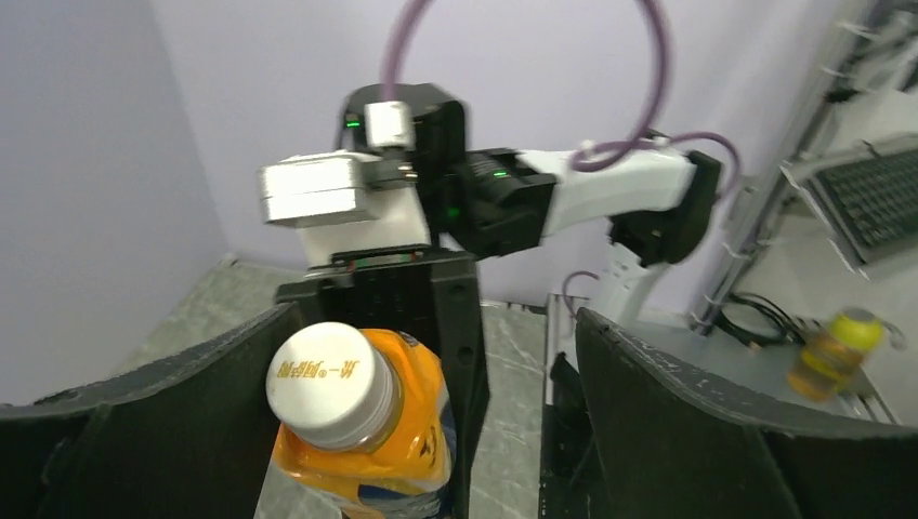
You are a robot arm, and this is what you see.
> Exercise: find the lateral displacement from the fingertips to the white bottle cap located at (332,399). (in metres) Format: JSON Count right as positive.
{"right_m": -0.026}
